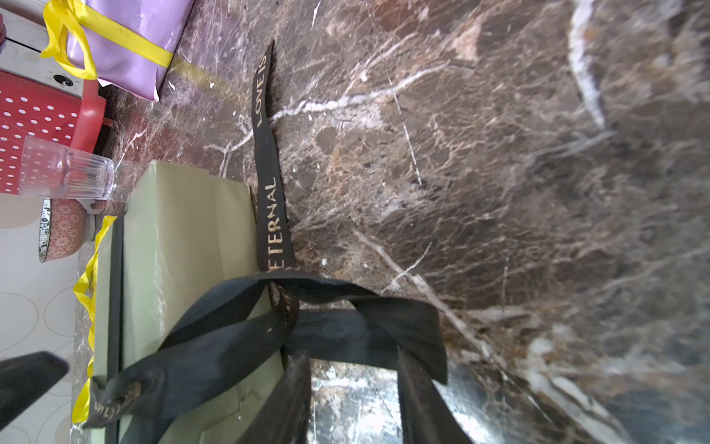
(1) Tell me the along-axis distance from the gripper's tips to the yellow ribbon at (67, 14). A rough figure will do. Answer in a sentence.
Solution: Along where the gripper points, the separation between its tips and the yellow ribbon at (67, 14) is 9in.
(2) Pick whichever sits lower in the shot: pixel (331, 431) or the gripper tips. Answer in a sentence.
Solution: Pixel (331, 431) is lower in the shot.
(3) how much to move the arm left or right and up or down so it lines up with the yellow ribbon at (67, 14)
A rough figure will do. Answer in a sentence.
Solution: In the plane at right angles to the fingers, the tool must move to align with the yellow ribbon at (67, 14) by 11in to the left and 6in up.
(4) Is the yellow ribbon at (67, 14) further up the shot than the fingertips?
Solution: Yes.
